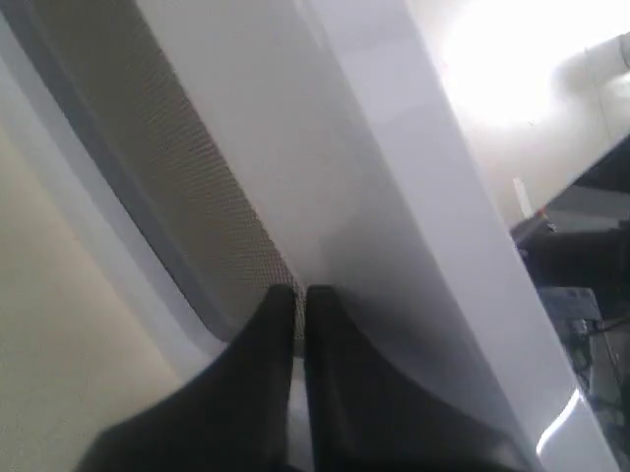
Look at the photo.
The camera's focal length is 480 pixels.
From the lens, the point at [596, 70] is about 75.0 cm away.
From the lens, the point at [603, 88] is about 75.8 cm away.
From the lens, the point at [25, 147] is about 27.7 cm away.
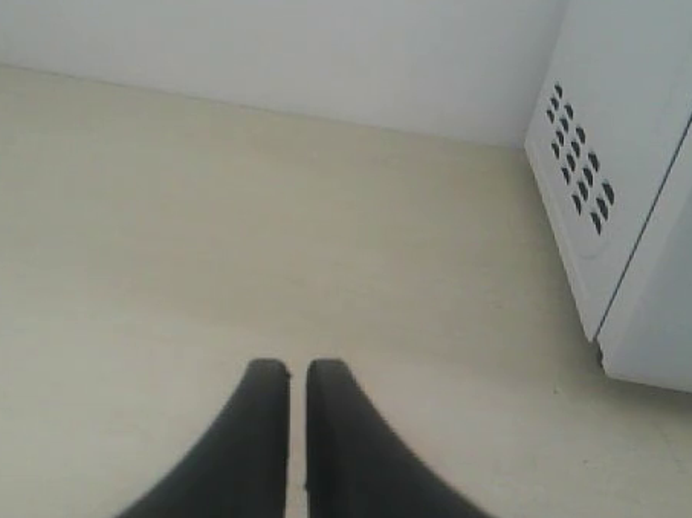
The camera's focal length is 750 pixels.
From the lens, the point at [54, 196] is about 49.1 cm away.
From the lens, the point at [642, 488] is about 36.3 cm away.
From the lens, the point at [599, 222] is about 43.8 cm away.
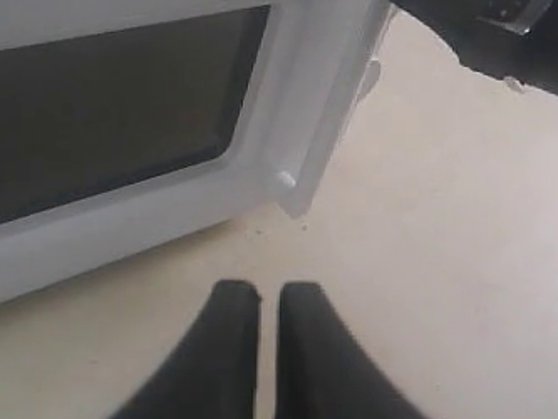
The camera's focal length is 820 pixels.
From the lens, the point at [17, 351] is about 49.9 cm away.
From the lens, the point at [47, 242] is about 49.2 cm away.
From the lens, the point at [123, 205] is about 51.6 cm away.
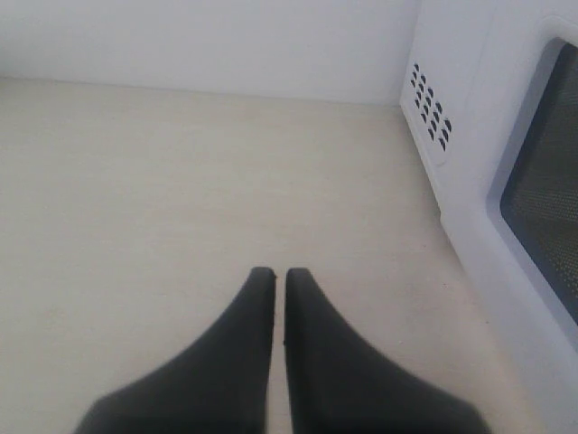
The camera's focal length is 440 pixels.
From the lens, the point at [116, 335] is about 30.9 cm away.
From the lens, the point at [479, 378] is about 29.1 cm away.
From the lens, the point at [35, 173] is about 47.4 cm away.
